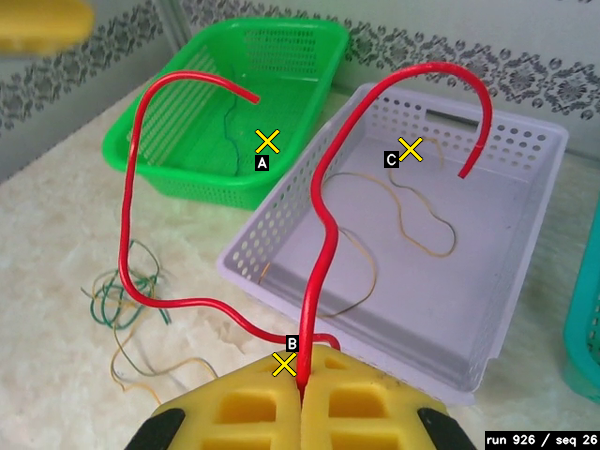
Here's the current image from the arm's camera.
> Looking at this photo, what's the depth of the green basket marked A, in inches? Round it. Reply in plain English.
About 23 inches from the camera.
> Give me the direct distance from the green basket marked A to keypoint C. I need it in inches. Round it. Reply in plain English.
About 9 inches.
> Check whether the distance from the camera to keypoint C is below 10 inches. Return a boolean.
false
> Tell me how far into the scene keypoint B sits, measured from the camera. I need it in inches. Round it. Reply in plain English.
The camera is 3 inches from keypoint B.
